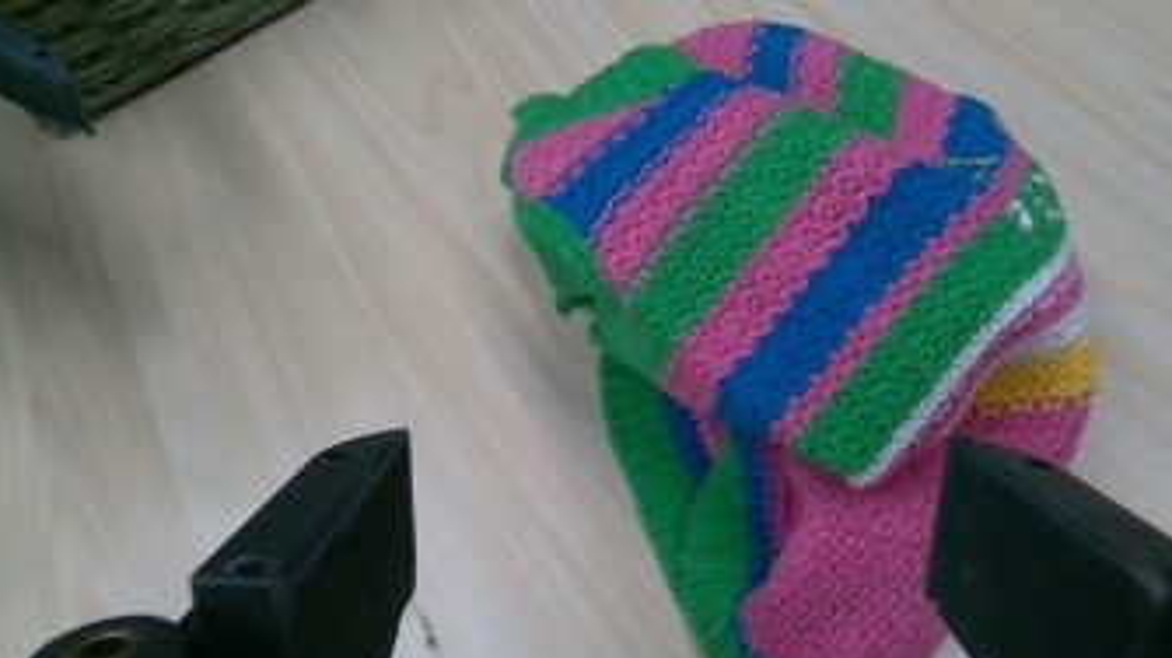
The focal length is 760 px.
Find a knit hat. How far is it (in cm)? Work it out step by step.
Location: (792, 218)
Opposite edges: (620, 461), (1077, 274)
Span in pixels = sqrt((1077 - 620)^2 + (461 - 274)^2) = 494 px
Physical span: about 11.6 cm
Distance from the camera = focal length * physical span / span in pixels = 760 * 11.6 / 494 = 17.8 cm
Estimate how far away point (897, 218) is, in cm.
16.0
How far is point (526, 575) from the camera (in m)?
0.205
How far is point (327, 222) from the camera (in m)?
0.271
